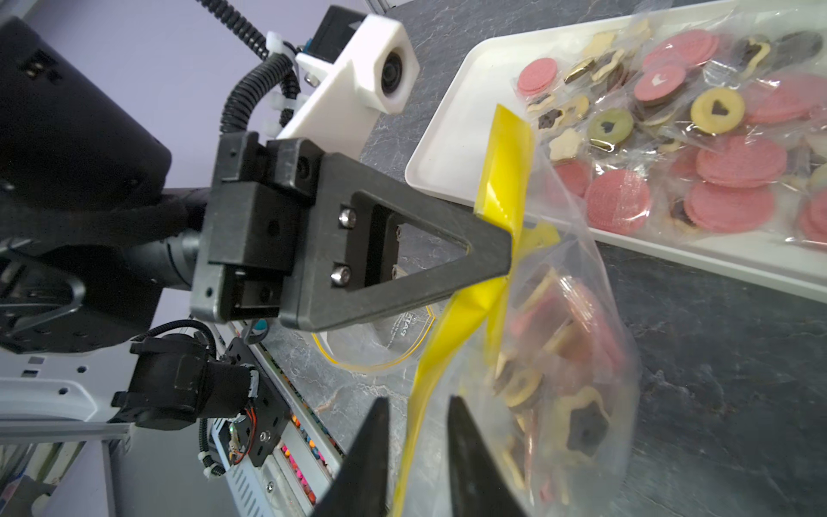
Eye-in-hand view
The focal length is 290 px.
Measured along the approach axis, the fingertips are short of the white tray seen at <753, 257> by 10.9 centimetres.
Relative to the gripper, the white tray seen at <753, 257> is on the right.
The alignment correction needed for the pink cookie seen at <538, 74> in the gripper frame is 14.2 centimetres right and 10.9 centimetres up.
Depth-wise, along the approach, the pink cookie seen at <538, 74> lies in front of the fingers by 33.1 centimetres.
